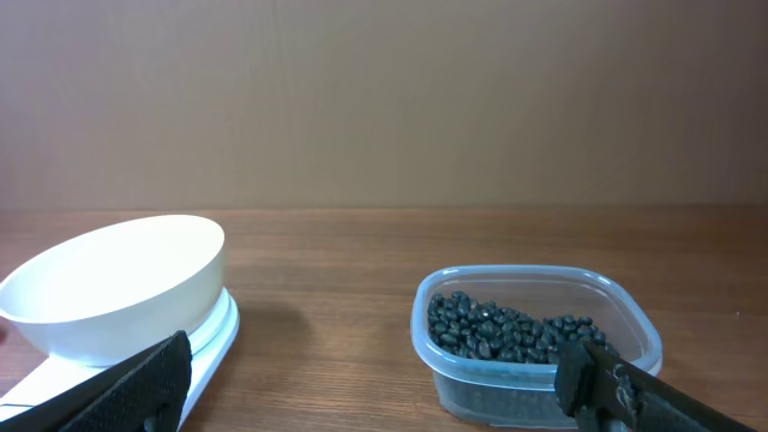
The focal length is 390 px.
Which vertical line of a 3x3 composition grid lies farther from the scale @ (57, 376): right or left? -> right
Suppose a fan blew on the bowl @ (121, 287) from the side that faces away from the centre of the picture. Which way would it get pushed, left or right? -> right
Should the camera pan left to bring the scale @ (57, 376) to the centre of the shot? -> yes
If the camera rolled a full turn around its lens axis, which side of the image would the bowl @ (121, 287) be on, right or left? -> left
